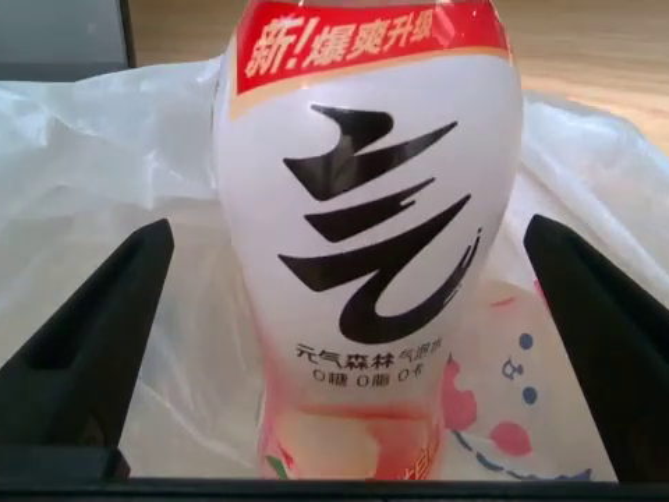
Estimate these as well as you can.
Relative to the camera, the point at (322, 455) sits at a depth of 11.4 cm.
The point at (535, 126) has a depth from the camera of 16.2 cm.
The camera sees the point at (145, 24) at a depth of 35.9 cm.
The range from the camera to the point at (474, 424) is 19.1 cm.
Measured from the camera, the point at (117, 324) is 8.2 cm away.
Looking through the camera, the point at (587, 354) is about 9.4 cm away.
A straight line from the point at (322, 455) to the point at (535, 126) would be 13.0 cm long.
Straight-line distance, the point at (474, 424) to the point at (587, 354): 10.9 cm.
